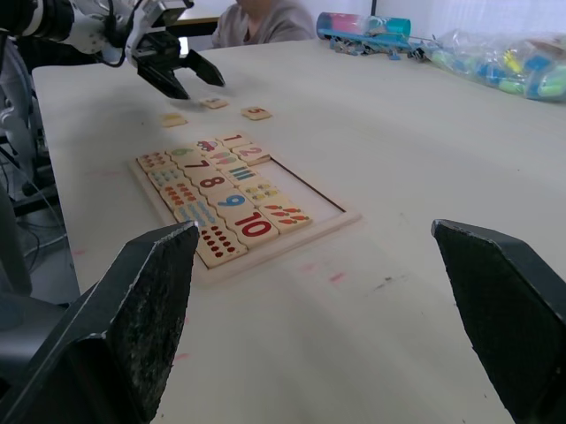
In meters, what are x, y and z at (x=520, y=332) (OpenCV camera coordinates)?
(0.046, 0.023, 0.066)

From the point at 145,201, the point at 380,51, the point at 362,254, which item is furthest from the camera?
the point at 380,51

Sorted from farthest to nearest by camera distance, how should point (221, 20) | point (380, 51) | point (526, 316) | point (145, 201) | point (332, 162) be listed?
point (221, 20)
point (380, 51)
point (332, 162)
point (145, 201)
point (526, 316)

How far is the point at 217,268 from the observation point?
0.216m

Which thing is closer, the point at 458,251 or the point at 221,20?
the point at 458,251

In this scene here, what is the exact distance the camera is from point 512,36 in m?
0.564

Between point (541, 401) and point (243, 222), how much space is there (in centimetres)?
20.6

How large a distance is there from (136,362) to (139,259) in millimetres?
19

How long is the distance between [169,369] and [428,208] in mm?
241

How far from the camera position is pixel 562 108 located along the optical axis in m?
0.461

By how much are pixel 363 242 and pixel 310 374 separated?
104mm

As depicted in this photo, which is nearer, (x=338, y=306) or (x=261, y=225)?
(x=338, y=306)

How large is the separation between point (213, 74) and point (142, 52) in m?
0.099

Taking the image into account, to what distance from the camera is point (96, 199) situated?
0.288 m

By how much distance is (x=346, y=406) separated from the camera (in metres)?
0.149

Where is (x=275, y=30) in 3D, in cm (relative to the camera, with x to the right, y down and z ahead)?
(-2.2, -53.9, 101.0)

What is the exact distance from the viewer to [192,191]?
28.7 centimetres

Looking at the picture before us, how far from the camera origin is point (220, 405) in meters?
0.150

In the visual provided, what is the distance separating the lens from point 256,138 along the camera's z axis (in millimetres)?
385

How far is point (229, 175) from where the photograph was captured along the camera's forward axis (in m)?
0.308

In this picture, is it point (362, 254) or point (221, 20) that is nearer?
point (362, 254)

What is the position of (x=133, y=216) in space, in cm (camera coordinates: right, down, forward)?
(-11.6, 0.4, 26.6)

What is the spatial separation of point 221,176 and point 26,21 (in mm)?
315
